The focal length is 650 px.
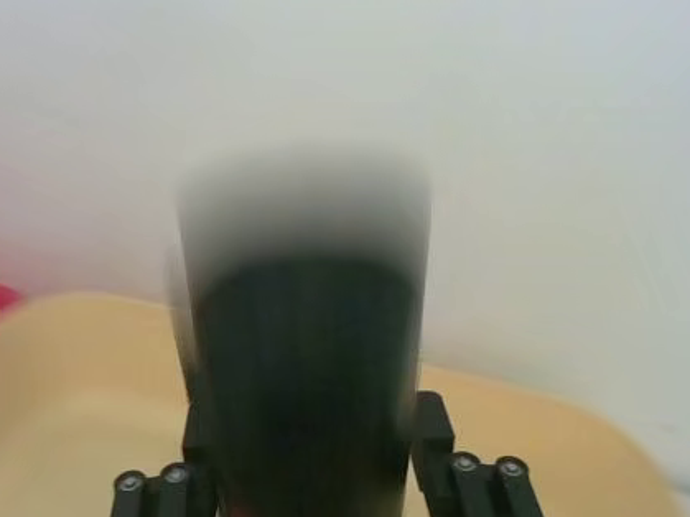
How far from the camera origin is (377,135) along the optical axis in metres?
0.34

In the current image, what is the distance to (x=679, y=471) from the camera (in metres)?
0.39

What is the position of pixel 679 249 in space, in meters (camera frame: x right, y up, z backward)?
(0.165, 0.004, -0.333)

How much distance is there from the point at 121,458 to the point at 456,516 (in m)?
0.26

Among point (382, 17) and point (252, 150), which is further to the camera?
point (252, 150)

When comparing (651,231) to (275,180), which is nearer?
(651,231)

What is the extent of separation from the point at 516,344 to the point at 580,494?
0.09m

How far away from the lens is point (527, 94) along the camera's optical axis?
1.025 feet

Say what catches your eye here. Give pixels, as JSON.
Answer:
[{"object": "garbage bag", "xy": [308, 316]}]

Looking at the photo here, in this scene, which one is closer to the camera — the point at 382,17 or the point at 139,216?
the point at 382,17

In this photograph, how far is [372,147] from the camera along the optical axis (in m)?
0.34

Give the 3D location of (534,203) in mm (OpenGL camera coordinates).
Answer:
(95, 28, -338)

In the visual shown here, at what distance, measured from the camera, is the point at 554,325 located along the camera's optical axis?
0.37 m

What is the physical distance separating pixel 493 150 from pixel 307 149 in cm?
9.6

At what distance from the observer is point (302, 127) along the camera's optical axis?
34.5 centimetres

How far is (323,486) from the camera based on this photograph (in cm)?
13.4

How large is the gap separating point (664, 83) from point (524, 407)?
0.17m

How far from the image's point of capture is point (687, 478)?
1.247 feet
